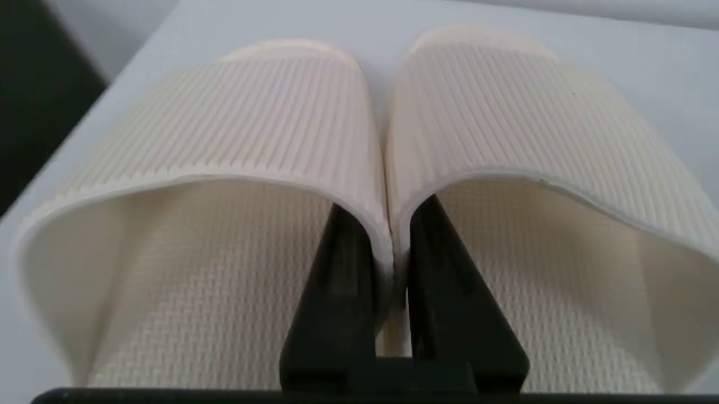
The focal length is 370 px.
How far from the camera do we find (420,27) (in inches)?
11.51

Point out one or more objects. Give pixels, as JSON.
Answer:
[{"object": "cream slippers", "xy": [270, 124]}]

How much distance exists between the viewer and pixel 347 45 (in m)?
0.284
